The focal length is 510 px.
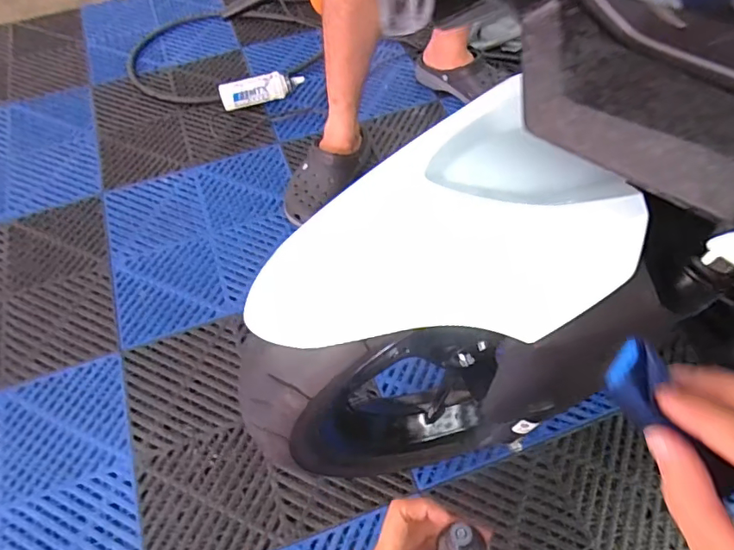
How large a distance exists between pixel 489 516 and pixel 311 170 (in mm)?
680

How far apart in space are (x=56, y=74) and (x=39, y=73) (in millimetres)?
44

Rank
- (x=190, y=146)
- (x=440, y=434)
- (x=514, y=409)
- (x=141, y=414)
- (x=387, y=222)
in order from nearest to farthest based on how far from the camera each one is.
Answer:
(x=387, y=222), (x=514, y=409), (x=440, y=434), (x=141, y=414), (x=190, y=146)

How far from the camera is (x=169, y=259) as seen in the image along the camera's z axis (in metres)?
0.978

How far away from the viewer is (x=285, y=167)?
109.2 centimetres

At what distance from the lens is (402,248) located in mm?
388

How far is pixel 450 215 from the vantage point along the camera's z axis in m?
0.382

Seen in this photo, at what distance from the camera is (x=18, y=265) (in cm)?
97.1

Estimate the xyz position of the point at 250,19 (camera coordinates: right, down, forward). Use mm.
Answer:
(-311, -682, 1353)

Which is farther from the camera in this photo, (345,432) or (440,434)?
(440,434)

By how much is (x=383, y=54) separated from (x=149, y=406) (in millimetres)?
957

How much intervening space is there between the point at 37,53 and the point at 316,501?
129.8 cm

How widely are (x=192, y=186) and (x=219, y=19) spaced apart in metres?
0.576

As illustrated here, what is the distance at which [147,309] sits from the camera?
92.1 cm

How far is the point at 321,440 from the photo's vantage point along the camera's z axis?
54.1 centimetres

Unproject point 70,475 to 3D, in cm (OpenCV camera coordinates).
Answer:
(-45.3, 30.6, 77.2)

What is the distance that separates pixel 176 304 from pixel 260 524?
1.348ft

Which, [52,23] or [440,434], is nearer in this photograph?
[440,434]

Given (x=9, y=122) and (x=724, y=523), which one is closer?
(x=724, y=523)

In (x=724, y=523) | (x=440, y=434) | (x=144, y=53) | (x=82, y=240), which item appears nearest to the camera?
(x=724, y=523)

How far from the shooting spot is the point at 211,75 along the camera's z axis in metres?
1.242

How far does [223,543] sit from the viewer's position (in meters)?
0.712

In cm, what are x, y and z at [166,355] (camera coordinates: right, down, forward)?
(-34.3, 13.8, 86.4)
